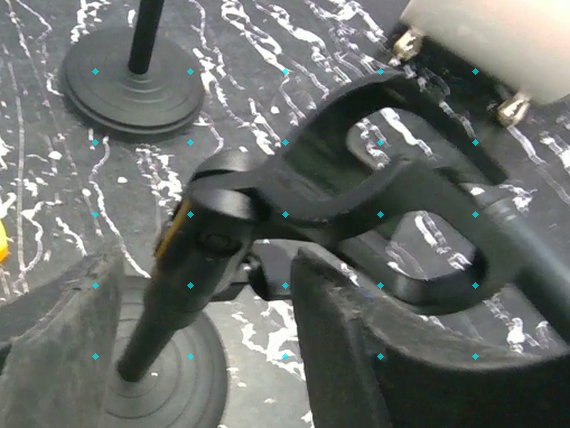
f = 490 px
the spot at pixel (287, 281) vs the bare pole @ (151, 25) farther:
the bare pole @ (151, 25)
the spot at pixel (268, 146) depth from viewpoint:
15.5 in
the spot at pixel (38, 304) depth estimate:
3.5 in
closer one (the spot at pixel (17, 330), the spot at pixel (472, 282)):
the spot at pixel (17, 330)
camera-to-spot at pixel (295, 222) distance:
4.2 in
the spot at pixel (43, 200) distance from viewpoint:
11.5 in
